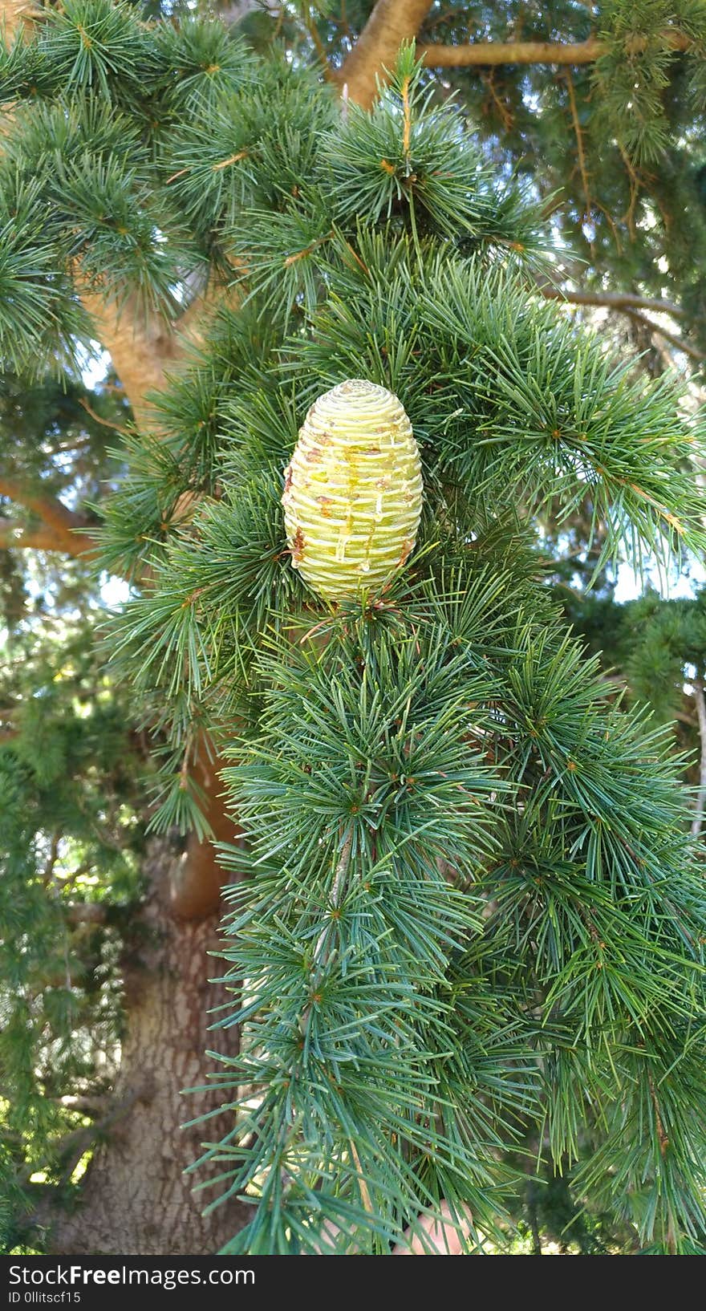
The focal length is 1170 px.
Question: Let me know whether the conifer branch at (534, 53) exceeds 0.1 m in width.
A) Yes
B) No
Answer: B) No

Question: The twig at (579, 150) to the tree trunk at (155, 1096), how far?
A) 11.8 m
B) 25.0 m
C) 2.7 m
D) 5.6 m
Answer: C) 2.7 m

